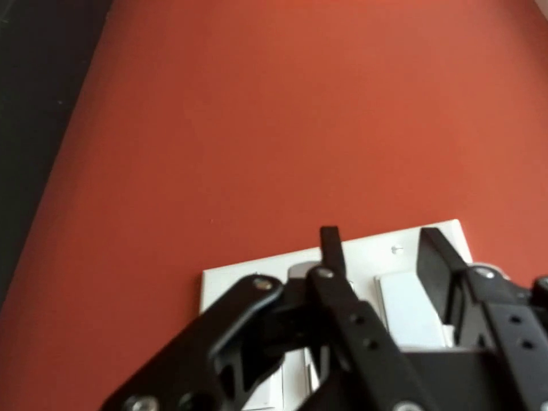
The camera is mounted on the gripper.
depth at the red wall located at column 303, row 131 - 319 millimeters
the switch located at column 411, row 310 depth value - 227 millimeters
Euclidean the white plate located at column 369, row 254–the red wall located at column 303, row 131 - 114 millimeters
the white plate located at column 369, row 254 depth from viewpoint - 254 millimeters
depth at pixel column 545, row 173 - 239 millimeters
lens-to-pixel column 318, row 132 distance - 314 millimeters
pixel column 494, row 136 depth value - 261 millimeters
